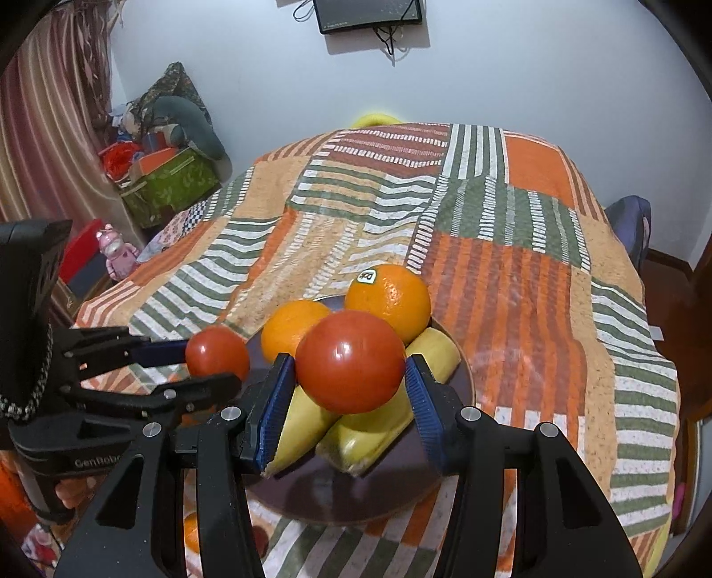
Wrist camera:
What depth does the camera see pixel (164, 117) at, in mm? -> 982 mm
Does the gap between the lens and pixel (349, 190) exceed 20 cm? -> Yep
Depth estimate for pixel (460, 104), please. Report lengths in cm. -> 83.0 cm
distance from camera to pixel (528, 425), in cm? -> 14.4 cm
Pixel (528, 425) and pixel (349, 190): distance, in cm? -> 34.4 cm
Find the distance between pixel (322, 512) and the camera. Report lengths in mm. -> 127 mm
